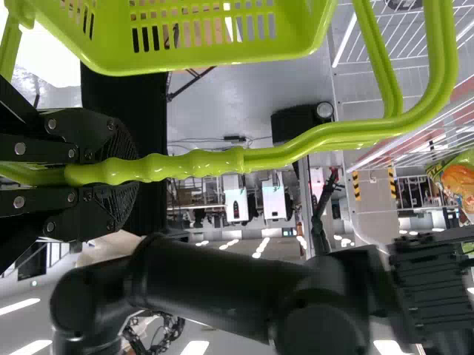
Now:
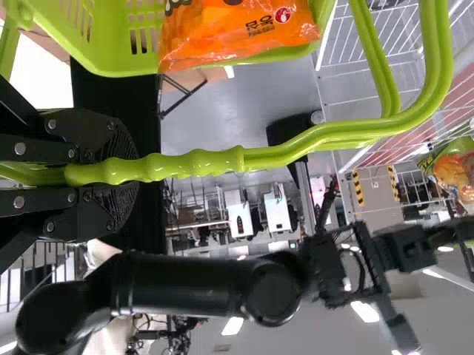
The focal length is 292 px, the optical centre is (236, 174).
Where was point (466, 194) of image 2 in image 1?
[471, 204]
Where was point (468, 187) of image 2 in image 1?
[472, 197]
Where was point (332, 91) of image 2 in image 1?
[347, 89]
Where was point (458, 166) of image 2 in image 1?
[466, 176]
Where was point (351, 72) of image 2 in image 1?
[368, 71]
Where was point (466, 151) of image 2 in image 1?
out of view
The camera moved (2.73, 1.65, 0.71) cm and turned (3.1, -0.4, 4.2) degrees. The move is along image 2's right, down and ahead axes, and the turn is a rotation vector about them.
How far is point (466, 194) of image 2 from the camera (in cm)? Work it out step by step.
Match in image 1: (471, 204)
Lens distortion: small
With the camera's turn undone = (471, 204) rotated by (-3.1, 0.4, -4.2) degrees = (478, 203)
Parallax in x = 478 - 466 = 12 px
Pixels from centre = 478 - 236 = 242 px
Depth = (focal length * move right - pixels from centre * move ahead) / parallax = (292 * 2.73 - 242 * 0.71) / 12 = (797.16 - 171.82) / 12 = 625.34 / 12 = 52.1 cm
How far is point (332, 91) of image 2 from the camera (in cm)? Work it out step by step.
Match in image 1: (347, 89)
Lens distortion: small
With the camera's turn undone = (347, 89) rotated by (-3.1, 0.4, -4.2) degrees = (342, 98)
Parallax in x = 342 - 332 = 10 px
Pixels from centre = 342 - 236 = 106 px
Depth = (focal length * move right - pixels from centre * move ahead) / parallax = (292 * 2.73 - 106 * 0.71) / 10 = (797.16 - 75.26) / 10 = 721.9 / 10 = 72.2 cm
